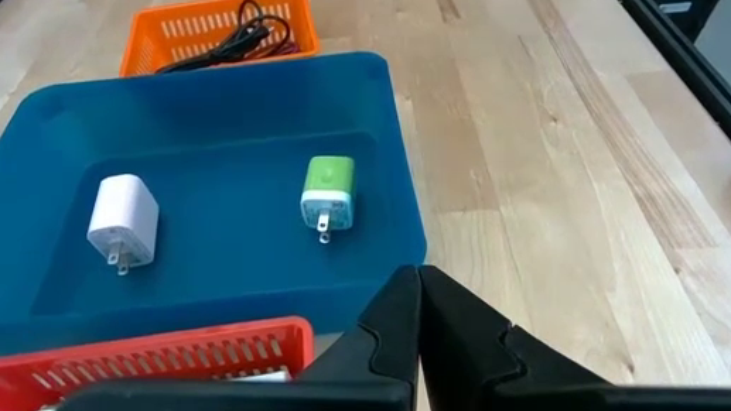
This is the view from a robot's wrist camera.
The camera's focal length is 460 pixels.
Distance from camera: which is greater, the surface at 608,373 or the surface at 693,139? The surface at 693,139.
Who's closer to the camera, the surface at 108,325 or the surface at 260,55? The surface at 108,325.
please estimate depth for the surface at 37,339
Give it in m. Round it. 0.22 m.
For this image, determine the depth of the surface at 683,374. Give it in m. Round it. 0.24 m.
How far is the surface at 379,334 from where the picture was taken? Give it in m. Round it. 0.07 m.
